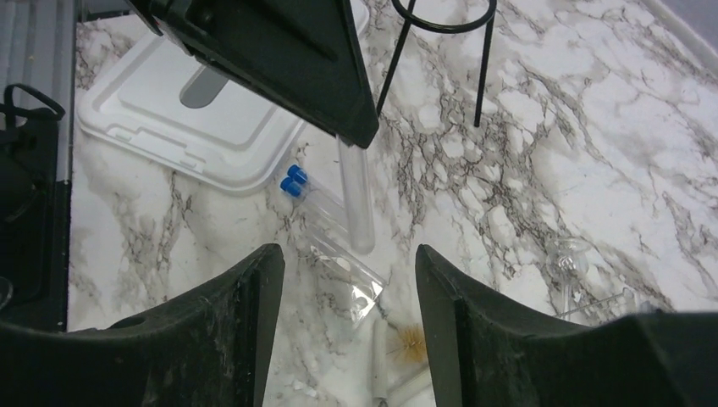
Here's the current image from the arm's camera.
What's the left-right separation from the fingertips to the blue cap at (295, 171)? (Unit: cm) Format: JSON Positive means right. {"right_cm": -5}
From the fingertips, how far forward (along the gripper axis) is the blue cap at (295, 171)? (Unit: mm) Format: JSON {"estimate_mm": 159}
